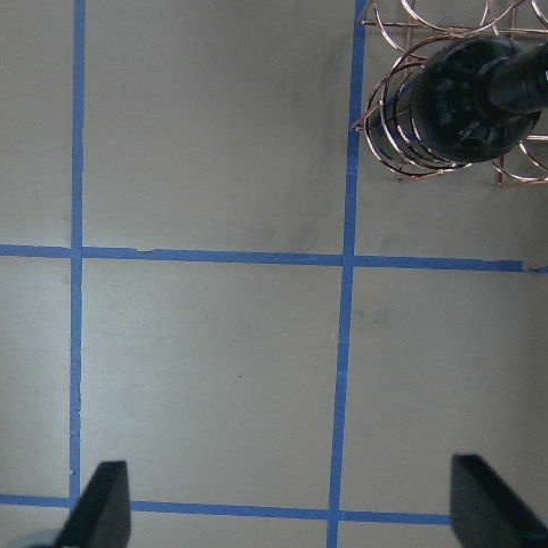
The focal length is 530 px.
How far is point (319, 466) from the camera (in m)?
0.489
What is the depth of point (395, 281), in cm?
47.0
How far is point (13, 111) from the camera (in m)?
0.466
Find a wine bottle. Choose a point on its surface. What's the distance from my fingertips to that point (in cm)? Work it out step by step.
Where the fingertips would meet: at (286, 469), depth ≈ 16.0 cm
Wine bottle: at (468, 107), depth ≈ 28.1 cm
Ahead = object depth - fingertip depth = 28.1 - 16.0 = 12.1 cm
Right of the fingertips ≈ 10.5 cm
Down from the fingertips ≈ -14.7 cm
Total distance = sqrt(ahead^2 + right^2 + down^2) = sqrt(12.1^2 + 10.5^2 + (-14.7)^2) = 21.7 cm
